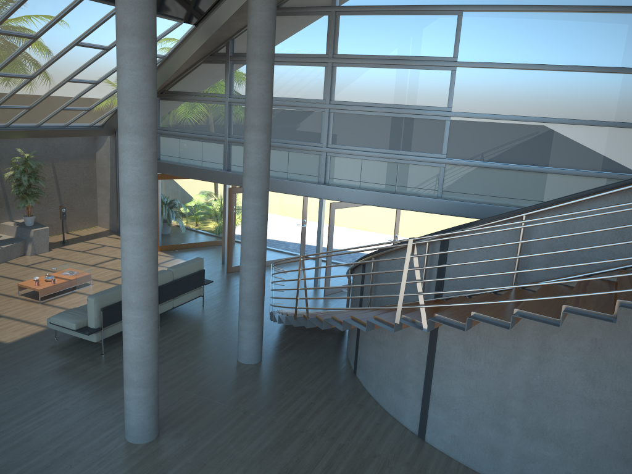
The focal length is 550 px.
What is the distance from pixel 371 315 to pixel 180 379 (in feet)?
11.2

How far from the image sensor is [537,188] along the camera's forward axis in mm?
10052

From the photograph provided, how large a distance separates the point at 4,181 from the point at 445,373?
11786 mm

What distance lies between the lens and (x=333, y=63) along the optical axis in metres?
11.0

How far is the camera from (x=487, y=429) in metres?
5.94

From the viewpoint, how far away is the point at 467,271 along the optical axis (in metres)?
5.88

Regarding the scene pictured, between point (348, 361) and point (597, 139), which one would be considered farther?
point (597, 139)

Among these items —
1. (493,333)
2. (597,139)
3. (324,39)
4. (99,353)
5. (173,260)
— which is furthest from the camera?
(173,260)

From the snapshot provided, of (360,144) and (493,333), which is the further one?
(360,144)

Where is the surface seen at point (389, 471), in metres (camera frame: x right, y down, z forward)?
(0.80, 2.58, 6.01)

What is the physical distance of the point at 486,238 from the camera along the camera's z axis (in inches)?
223

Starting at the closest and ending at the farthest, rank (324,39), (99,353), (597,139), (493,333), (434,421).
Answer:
(493,333), (434,421), (99,353), (597,139), (324,39)

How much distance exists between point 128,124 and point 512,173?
285 inches

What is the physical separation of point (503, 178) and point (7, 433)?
343 inches

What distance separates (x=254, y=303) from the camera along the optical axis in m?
8.05

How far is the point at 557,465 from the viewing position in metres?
5.53

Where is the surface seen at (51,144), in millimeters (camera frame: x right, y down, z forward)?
(-6895, -2422, 14269)

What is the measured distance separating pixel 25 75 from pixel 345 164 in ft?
20.3

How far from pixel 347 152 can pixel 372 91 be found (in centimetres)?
130

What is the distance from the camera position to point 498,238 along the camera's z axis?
5574mm

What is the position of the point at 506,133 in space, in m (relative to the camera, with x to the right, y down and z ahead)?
(3.49, -1.89, 10.03)

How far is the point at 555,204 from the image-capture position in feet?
16.6

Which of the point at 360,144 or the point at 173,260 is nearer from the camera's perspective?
the point at 360,144
